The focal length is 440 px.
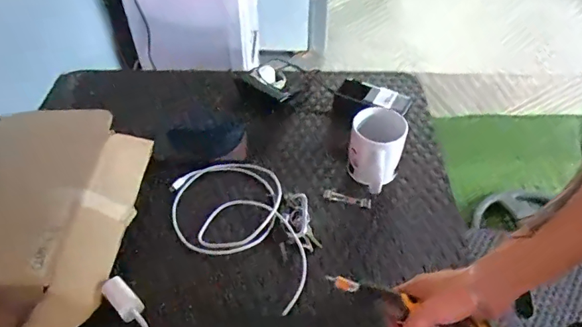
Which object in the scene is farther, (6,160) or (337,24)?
(337,24)

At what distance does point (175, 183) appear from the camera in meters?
0.686

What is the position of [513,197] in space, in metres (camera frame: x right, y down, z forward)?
(0.738, 0.113, 1.480)

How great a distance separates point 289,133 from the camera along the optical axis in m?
0.770

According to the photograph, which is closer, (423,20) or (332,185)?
(332,185)

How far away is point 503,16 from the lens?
1913mm

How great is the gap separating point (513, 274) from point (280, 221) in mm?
319

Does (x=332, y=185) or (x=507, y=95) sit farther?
(x=507, y=95)

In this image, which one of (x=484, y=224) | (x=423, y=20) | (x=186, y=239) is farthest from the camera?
(x=423, y=20)

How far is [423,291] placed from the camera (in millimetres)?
494

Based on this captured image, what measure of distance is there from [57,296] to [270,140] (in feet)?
1.285

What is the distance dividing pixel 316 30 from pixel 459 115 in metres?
0.632

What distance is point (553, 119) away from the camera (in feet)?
5.535

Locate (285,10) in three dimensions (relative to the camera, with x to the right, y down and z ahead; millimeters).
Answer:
(-20, -500, 1445)

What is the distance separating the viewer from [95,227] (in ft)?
1.955

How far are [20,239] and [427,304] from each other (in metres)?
0.708

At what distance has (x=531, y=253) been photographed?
16.71 inches

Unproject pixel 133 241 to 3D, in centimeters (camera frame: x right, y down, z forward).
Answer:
(-22.3, 11.0, 61.7)

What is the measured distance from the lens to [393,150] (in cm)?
64.3

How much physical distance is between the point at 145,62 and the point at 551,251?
3.674ft

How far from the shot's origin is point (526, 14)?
1.911 metres

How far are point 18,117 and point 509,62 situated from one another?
178.0 cm

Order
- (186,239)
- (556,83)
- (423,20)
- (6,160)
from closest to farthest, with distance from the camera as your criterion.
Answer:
(186,239), (6,160), (556,83), (423,20)
